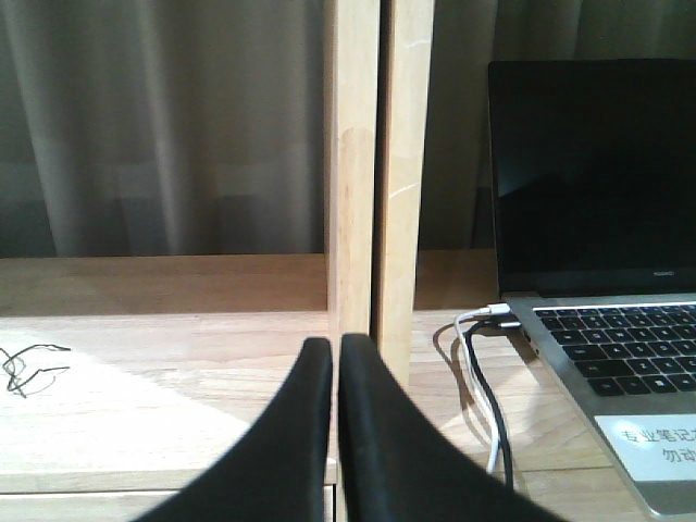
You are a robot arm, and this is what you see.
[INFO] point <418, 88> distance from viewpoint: 25 cm
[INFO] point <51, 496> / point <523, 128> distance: 46 cm
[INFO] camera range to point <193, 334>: 45 cm
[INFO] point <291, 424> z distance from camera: 8 cm
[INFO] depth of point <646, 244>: 50 cm
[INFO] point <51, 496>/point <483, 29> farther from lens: Point <483, 29>
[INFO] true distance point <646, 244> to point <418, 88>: 37 cm
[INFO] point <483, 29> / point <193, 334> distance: 44 cm
